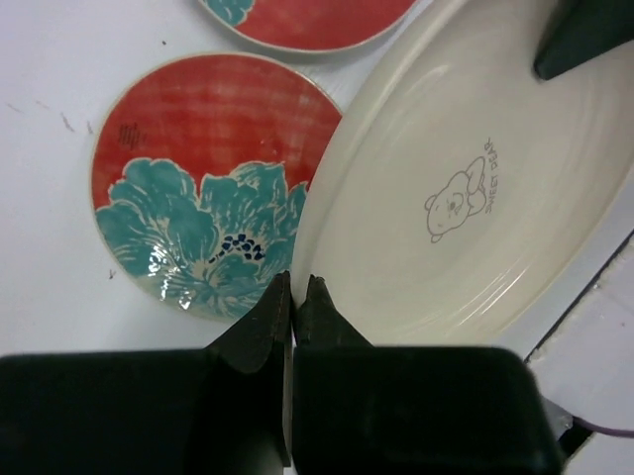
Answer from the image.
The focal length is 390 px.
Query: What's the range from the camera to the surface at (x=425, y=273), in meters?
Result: 0.194m.
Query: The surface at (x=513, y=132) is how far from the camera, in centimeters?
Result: 16.8cm.
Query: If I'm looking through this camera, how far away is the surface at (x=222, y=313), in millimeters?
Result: 332mm.
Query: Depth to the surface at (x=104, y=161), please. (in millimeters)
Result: 294mm.
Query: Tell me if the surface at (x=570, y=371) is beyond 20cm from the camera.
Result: Yes.
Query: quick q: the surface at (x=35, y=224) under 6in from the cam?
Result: No.
